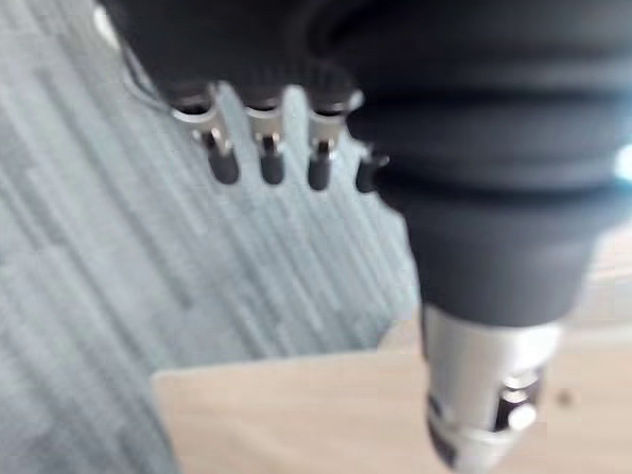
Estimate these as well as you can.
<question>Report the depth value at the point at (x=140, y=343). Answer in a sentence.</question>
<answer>The z-distance from the camera to the point at (x=140, y=343) is 56.3 cm.</answer>
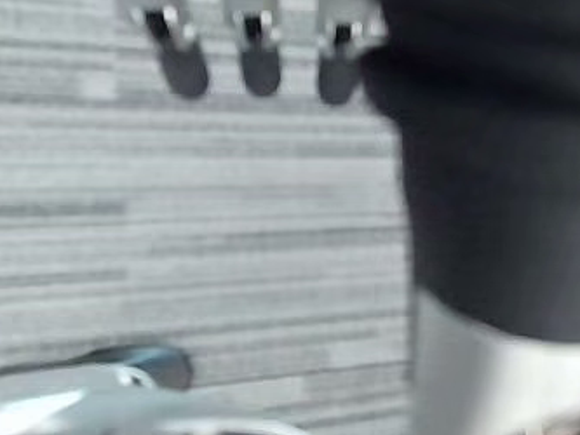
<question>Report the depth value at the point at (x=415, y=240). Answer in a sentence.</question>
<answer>The z-distance from the camera to the point at (x=415, y=240) is 7.4 cm.</answer>
